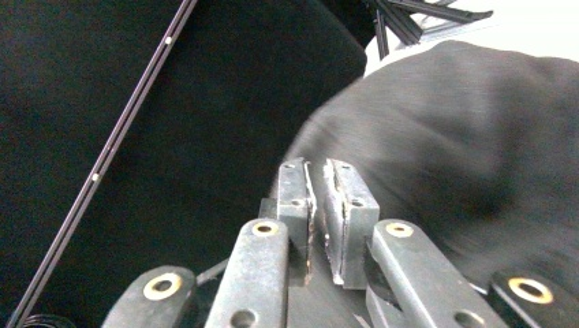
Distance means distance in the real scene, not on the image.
Work out how far the spot at pixel x=241, y=36 is from the spot at pixel x=161, y=242.
Answer: Approximately 88.5 cm
Would the spot at pixel x=161, y=242 be more than 200 cm from the camera in this shot?
Answer: Nope
How far is the spot at pixel x=70, y=278 from me, looking through this camera?
Answer: Approximately 107.1 cm
Compare the depth of the spot at pixel x=268, y=21 and the spot at pixel x=116, y=52; which is closer to the camera?
Answer: The spot at pixel x=116, y=52
Give me the direct distance from the spot at pixel x=268, y=21 to the spot at pixel x=70, y=278.
Answer: Approximately 123.6 cm
